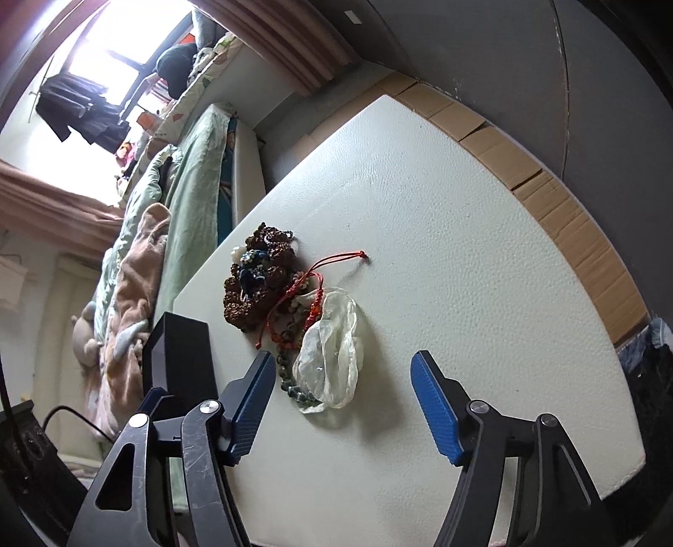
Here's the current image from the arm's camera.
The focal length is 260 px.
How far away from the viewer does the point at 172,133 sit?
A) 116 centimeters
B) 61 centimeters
A) 116 centimeters
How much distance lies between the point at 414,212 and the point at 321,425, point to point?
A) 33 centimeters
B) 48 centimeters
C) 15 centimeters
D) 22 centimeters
C) 15 centimeters
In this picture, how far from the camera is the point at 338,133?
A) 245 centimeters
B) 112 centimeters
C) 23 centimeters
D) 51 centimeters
C) 23 centimeters
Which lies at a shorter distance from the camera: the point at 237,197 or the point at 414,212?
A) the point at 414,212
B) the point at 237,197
A) the point at 414,212
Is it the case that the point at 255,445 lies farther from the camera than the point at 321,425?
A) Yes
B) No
A) Yes
